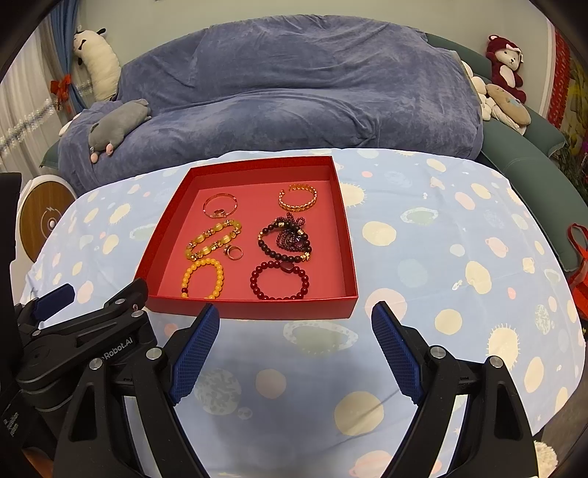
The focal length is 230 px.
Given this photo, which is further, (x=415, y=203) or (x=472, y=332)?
(x=415, y=203)

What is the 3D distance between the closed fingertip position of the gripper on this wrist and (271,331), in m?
0.11

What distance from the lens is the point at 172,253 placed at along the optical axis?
29.3 centimetres

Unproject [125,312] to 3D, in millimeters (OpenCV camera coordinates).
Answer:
(-90, 34, 93)

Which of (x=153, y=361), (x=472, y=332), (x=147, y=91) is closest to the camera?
(x=153, y=361)

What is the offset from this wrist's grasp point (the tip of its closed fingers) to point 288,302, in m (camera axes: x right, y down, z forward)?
(-0.007, 0.010, 0.060)

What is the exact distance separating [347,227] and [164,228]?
0.24 m

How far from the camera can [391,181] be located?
1.197 feet

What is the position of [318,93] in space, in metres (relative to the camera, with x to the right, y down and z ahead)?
(0.107, -0.717, 0.880)

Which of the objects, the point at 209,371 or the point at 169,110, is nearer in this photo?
the point at 209,371

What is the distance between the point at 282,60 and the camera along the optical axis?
0.89 meters

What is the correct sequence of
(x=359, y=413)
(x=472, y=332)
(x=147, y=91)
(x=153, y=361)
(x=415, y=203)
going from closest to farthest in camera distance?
(x=153, y=361) < (x=359, y=413) < (x=472, y=332) < (x=415, y=203) < (x=147, y=91)

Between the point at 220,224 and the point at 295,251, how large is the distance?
117 millimetres

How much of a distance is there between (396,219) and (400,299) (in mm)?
128

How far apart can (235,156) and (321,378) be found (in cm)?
43.8

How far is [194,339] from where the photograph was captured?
8.0cm

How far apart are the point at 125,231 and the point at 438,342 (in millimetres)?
505

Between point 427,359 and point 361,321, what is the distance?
0.522ft

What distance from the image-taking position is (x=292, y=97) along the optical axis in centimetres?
82.7

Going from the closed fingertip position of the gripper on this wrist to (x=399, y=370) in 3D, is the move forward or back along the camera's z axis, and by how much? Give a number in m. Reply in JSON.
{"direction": "back", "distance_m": 0.054}

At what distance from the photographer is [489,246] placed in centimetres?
26.3

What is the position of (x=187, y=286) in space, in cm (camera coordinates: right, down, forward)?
(-13.3, 4.9, 25.7)

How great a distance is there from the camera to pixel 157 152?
78.0 cm

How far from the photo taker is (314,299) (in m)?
0.19

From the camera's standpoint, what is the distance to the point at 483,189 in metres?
0.35

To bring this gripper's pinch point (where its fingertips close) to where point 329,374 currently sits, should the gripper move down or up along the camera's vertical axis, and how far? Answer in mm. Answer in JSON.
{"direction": "down", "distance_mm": 83}

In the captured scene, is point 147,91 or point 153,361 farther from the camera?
point 147,91
